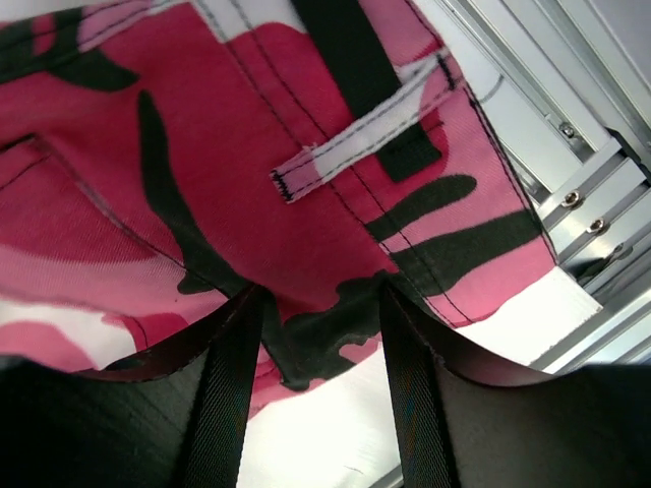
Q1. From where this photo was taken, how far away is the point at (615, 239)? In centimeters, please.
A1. 24.5

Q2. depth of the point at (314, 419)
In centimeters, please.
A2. 27.0

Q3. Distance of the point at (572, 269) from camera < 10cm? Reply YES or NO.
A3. NO

